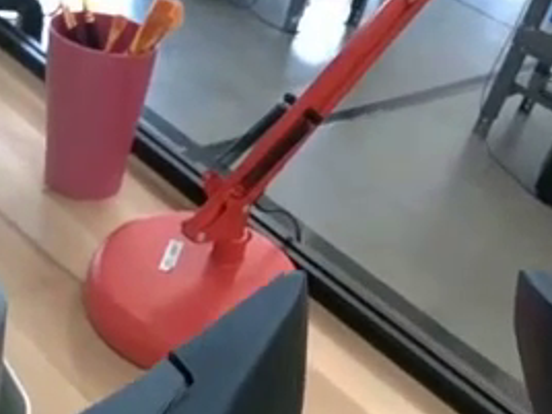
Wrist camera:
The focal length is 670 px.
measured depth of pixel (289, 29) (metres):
3.50
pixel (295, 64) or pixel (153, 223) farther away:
pixel (295, 64)
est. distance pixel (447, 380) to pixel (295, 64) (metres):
2.81
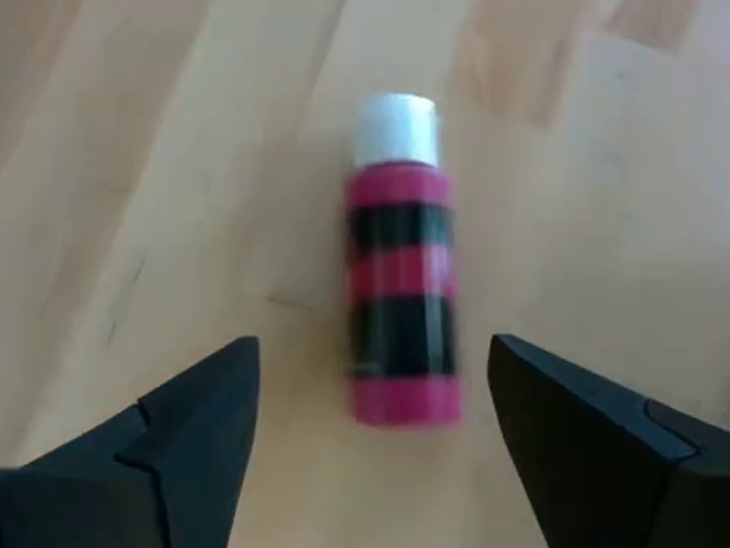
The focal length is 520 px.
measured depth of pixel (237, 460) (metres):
0.09
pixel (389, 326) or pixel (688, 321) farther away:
pixel (688, 321)
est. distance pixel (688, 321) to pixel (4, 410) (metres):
0.24
